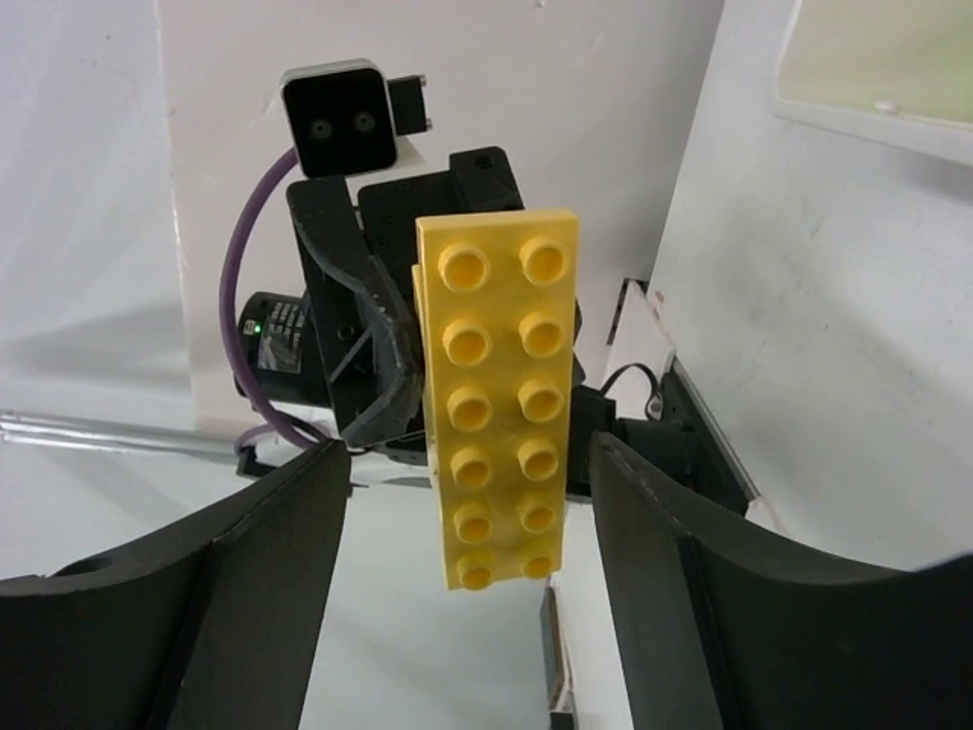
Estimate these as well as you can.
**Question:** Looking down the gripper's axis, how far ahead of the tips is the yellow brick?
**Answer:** about 1.4 centimetres

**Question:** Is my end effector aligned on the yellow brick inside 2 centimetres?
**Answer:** no

